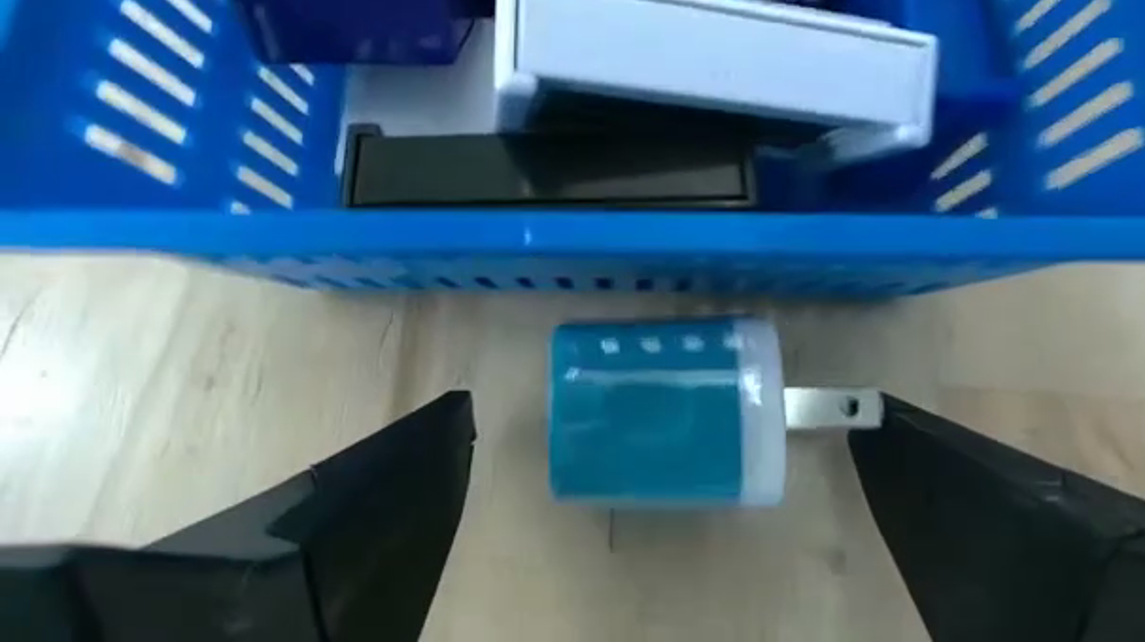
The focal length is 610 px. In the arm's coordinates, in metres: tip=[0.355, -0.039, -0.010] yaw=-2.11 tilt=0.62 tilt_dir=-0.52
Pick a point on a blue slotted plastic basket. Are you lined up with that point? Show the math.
Blue slotted plastic basket: pixel (170, 140)
Where the gripper would land if it went straight down: (666, 414)
Gap right in the image ~ -0.077 m
Gap up in the image ~ 0.039 m
Image right, in the arm's axes = (cos(yaw), sin(yaw)) = (cos(-2.11), sin(-2.11)) = (-0.513, -0.858)
Image up, in the arm's axes = (-sin(yaw), cos(yaw)) = (0.858, -0.513)
Move = gap right * image right + gap up * image up = -0.077 * (-0.513, -0.858) + 0.039 * (0.858, -0.513) = (0.073, 0.046) m
New position = tip + move = (0.355, -0.039) + (0.073, 0.046) = (0.428, 0.007) m
Length of the move = sqrt(0.073**2 + 0.046**2) = 0.086 m
Lined up (within 0.02 m)? 0.086 >= 0.02, so no
